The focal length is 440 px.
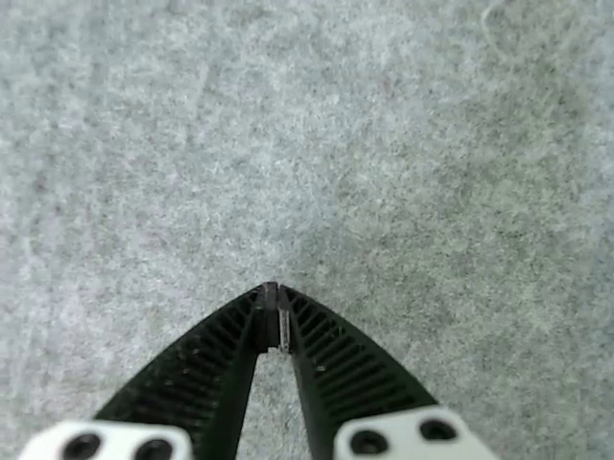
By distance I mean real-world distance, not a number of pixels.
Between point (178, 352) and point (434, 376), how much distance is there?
84 mm

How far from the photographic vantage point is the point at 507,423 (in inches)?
5.54

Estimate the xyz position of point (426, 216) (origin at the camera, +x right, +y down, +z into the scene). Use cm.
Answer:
(4.0, -0.3, 13.4)

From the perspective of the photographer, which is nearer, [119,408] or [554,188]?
[119,408]

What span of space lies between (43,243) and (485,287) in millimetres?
137

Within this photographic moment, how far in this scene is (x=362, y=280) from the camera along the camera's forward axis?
0.446 ft

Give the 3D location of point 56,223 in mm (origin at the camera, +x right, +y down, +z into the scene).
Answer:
(-73, -1, 134)

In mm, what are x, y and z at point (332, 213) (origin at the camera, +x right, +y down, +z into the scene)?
(11, -4, 134)

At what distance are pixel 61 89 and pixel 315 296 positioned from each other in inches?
3.88

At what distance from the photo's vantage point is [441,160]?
0.13 metres

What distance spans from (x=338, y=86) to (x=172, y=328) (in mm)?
90

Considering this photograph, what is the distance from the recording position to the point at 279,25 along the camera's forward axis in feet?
0.42

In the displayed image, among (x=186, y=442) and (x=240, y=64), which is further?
(x=240, y=64)

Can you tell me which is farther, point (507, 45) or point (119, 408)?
point (507, 45)

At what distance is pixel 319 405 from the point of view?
0.277ft

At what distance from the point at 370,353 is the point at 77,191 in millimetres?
98

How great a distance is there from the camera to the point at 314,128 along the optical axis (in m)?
0.13

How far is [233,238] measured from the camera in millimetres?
135

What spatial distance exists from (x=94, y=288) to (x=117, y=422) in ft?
0.22

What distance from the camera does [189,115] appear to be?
0.13 m

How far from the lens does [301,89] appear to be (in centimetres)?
13.1
